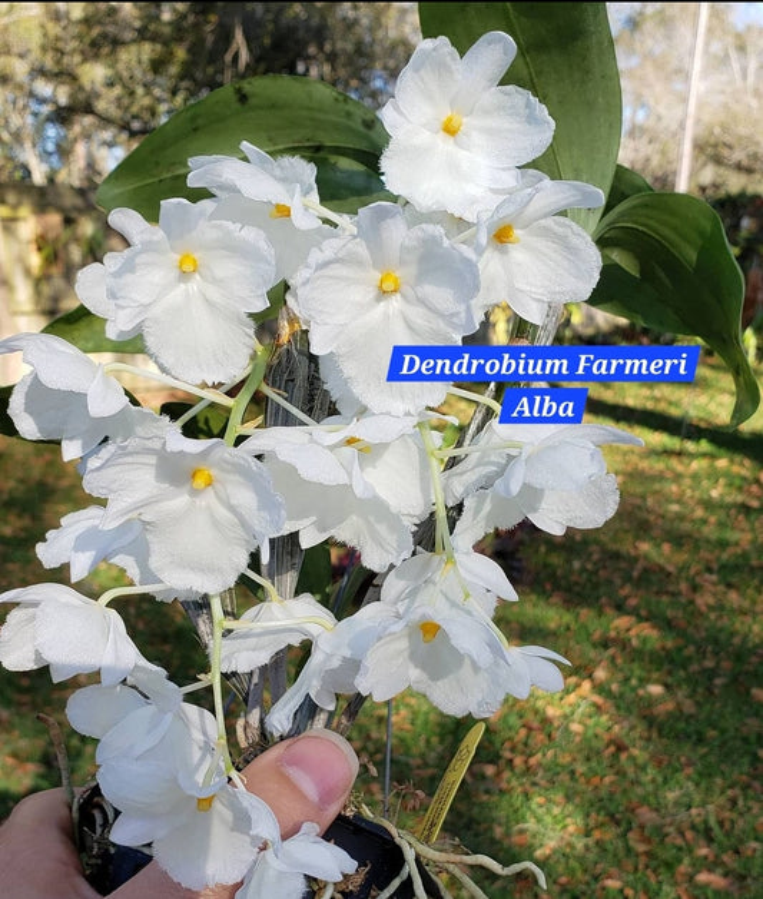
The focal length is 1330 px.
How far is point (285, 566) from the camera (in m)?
0.386
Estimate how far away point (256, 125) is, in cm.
42.3
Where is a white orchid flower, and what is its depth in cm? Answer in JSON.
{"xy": [385, 302], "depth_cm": 31.7}
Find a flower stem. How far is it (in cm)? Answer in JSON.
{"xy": [218, 677], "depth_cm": 32.8}
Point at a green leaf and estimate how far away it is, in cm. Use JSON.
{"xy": [254, 123], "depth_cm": 42.3}
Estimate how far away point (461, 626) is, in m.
0.321
